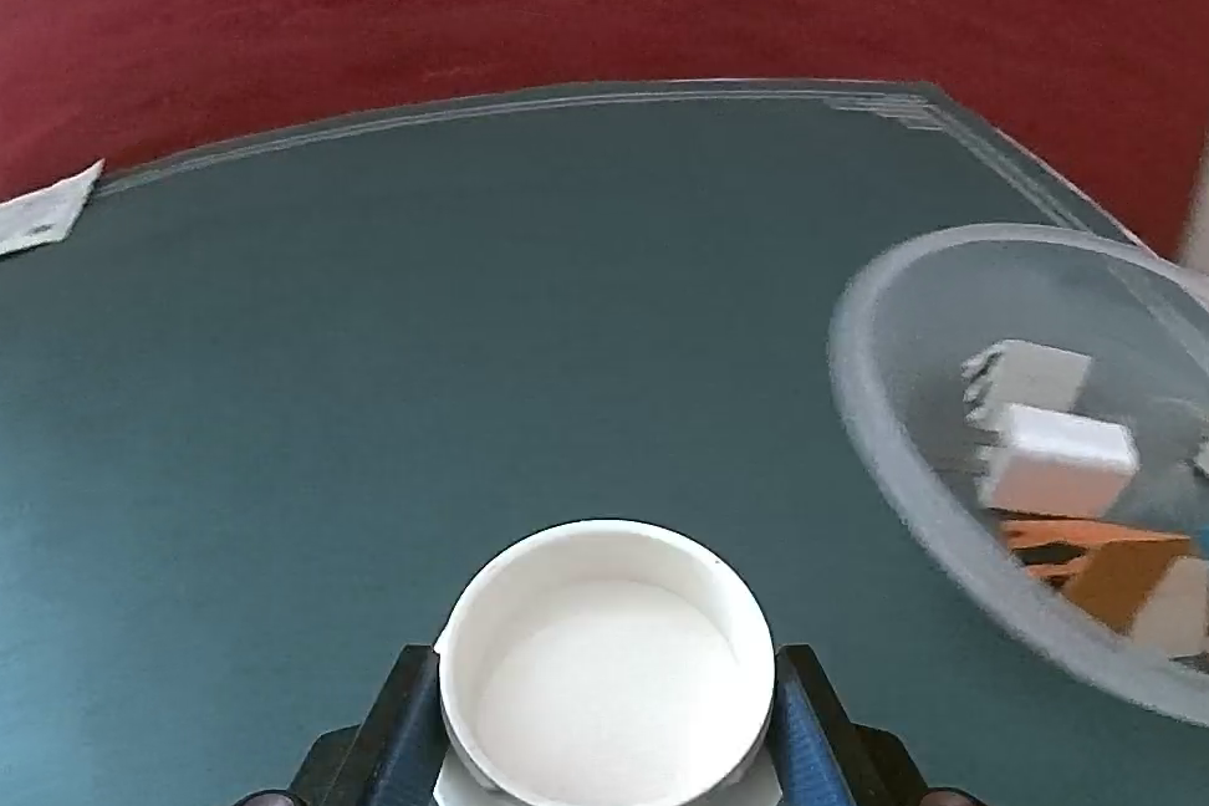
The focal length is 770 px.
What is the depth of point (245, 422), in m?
0.255
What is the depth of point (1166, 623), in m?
0.172
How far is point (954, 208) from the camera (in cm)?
36.1
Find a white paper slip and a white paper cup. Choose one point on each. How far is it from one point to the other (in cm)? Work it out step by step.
White paper slip: pixel (32, 219), depth ~ 39.9 cm
White paper cup: pixel (606, 663), depth ~ 12.2 cm
Offset in the image plane ~ 43.9 cm
Depth offset = 39.9 - 12.2 = 27.7 cm
Distance = sqrt(offset in the image plane**2 + depth offset**2) = sqrt(43.9**2 + 27.7**2) = 51.9 cm
